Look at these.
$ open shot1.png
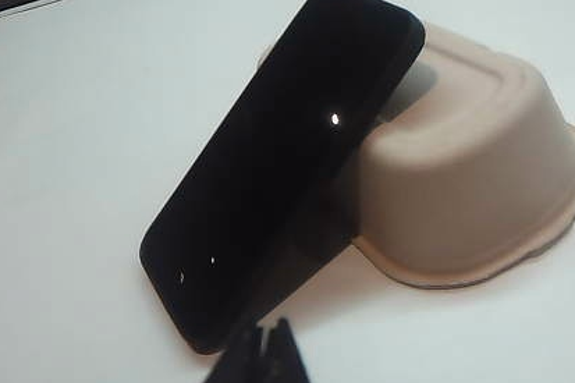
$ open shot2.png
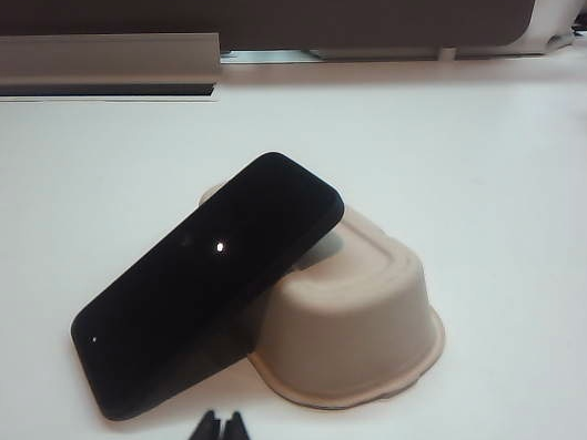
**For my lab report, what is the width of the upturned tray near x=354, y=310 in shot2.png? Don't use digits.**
Ten centimetres.

